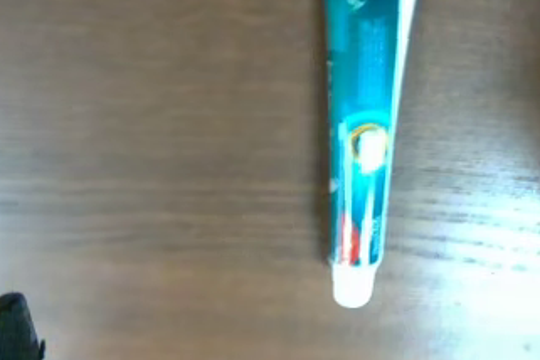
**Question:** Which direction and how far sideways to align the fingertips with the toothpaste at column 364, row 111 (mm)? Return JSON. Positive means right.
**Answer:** {"right_mm": 23}

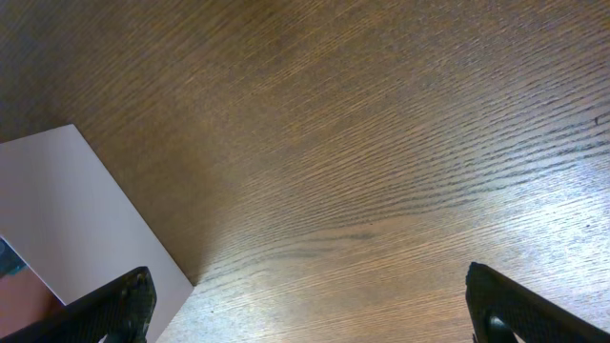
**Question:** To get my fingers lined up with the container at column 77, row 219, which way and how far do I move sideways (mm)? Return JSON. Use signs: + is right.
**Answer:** {"right_mm": -176}

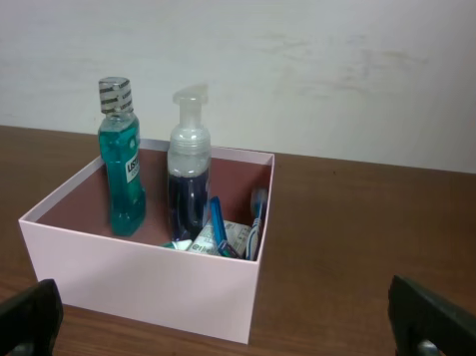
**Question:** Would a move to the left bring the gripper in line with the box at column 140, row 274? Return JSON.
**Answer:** {"result": true}

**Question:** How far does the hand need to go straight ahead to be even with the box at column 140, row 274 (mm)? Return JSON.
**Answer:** {"result_mm": 125}

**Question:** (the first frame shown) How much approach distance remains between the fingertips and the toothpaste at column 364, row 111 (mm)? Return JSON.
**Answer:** {"result_mm": 109}

